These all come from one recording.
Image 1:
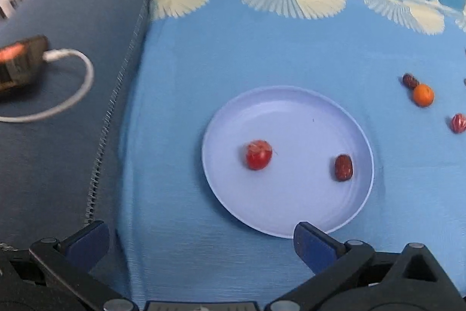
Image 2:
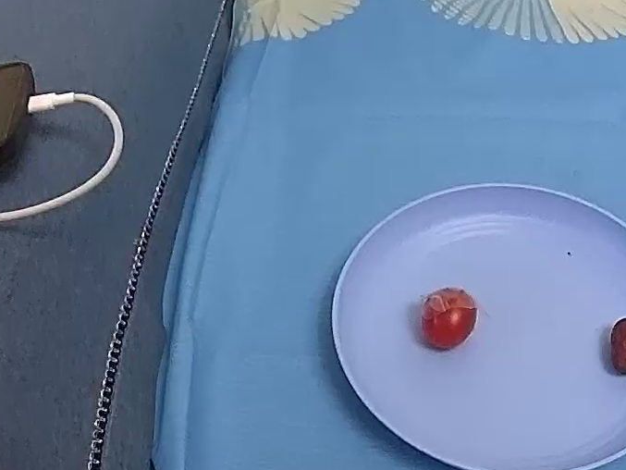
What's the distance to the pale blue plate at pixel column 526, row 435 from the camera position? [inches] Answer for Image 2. 13.8 inches
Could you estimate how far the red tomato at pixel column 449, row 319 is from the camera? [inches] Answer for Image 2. 14.7 inches
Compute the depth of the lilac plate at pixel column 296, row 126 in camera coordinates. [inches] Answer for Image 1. 13.8 inches
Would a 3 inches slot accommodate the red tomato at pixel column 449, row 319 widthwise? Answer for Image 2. Yes
